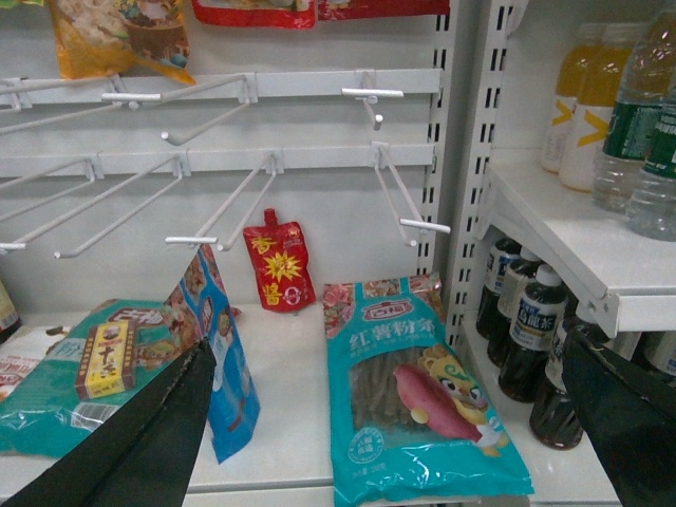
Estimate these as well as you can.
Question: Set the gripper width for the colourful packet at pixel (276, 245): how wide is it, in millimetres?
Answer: 92

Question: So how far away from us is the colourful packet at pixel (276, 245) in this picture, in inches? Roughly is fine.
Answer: 27

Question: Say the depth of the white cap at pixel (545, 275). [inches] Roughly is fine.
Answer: 21

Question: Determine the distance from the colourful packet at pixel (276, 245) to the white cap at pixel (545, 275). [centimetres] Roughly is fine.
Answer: 40

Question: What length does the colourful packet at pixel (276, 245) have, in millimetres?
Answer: 175

